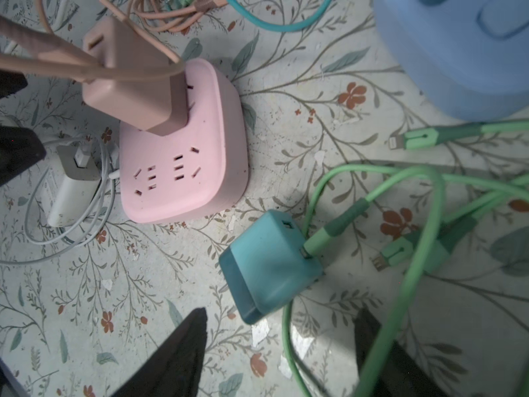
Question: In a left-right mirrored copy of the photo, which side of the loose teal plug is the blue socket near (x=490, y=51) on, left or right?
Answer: left

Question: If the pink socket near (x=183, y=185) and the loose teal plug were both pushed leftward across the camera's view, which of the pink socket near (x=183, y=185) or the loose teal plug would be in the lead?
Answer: the pink socket

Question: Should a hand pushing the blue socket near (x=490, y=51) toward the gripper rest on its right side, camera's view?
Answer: yes

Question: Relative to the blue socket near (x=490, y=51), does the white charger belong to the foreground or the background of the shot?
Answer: the background

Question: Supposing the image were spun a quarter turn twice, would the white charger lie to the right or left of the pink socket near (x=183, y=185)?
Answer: right

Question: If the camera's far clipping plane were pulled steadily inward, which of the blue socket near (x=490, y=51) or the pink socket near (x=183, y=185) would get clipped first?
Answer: the pink socket

